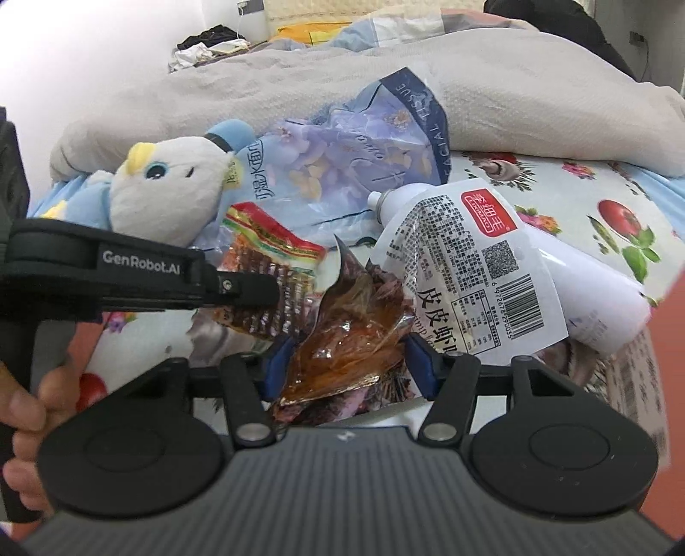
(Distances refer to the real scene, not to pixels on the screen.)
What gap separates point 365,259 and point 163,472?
226 mm

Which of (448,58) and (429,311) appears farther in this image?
(448,58)

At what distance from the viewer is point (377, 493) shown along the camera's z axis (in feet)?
0.13

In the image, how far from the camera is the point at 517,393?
6.6cm

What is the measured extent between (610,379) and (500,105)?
13.11 inches

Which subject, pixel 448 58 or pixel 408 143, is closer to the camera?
pixel 408 143

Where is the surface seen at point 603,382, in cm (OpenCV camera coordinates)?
(18.3, 8.5, 16.0)

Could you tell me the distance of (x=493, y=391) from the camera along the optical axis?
0.08 metres

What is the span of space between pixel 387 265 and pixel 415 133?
0.15 meters

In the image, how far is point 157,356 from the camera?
0.687 feet

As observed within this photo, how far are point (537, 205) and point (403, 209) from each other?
8.80 inches

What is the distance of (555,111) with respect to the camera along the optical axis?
12.65 inches

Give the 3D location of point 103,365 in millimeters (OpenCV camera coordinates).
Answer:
(-209, 87, 201)

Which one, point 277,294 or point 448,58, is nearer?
point 277,294

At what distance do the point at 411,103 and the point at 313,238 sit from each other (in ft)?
0.48

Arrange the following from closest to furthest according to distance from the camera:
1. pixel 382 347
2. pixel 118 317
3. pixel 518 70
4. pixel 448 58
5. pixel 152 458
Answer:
pixel 152 458 → pixel 382 347 → pixel 118 317 → pixel 518 70 → pixel 448 58

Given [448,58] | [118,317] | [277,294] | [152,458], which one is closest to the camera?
[152,458]

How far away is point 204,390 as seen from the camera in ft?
0.27

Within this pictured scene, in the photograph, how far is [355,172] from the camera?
10.49 inches

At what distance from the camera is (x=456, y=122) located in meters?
0.34

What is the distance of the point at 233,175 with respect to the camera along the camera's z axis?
0.853ft

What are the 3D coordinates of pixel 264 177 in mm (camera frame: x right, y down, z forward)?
(-74, -77, 269)

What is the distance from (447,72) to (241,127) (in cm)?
30.6
